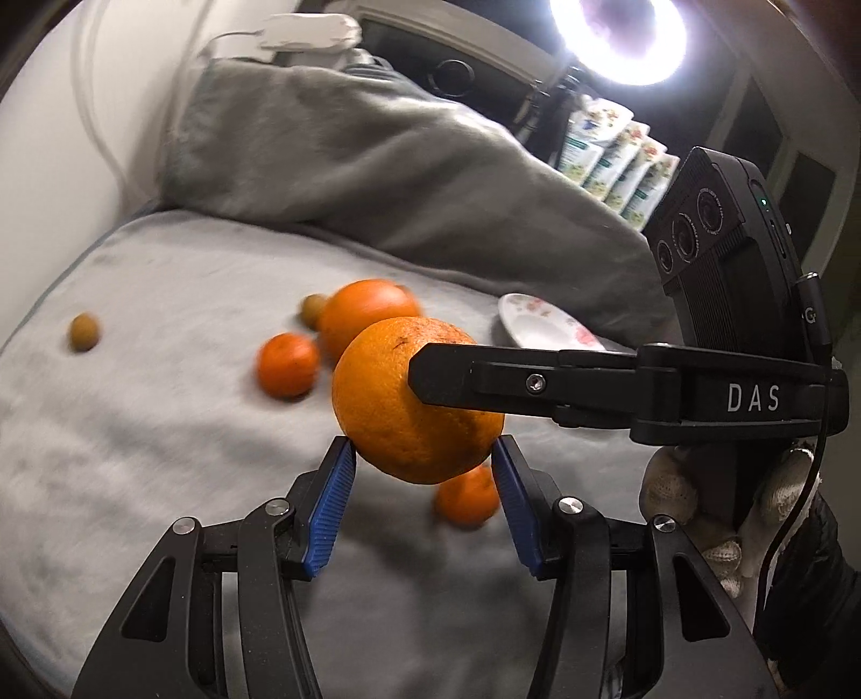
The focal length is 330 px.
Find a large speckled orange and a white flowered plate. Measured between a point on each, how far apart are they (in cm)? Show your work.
Large speckled orange: at (410, 401), depth ≈ 10.6 cm
White flowered plate: at (544, 325), depth ≈ 40.5 cm
Offset across the image ≈ 16.8 cm
Depth offset = 40.5 - 10.6 = 29.9 cm
Distance = √(offset across the image² + depth offset²) = √(16.8² + 29.9²) = 34.3 cm
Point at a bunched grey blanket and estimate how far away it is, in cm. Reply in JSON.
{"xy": [350, 156], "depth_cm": 30.3}
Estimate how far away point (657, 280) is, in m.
0.464
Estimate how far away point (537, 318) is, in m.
0.405
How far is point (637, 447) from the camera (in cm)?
30.8
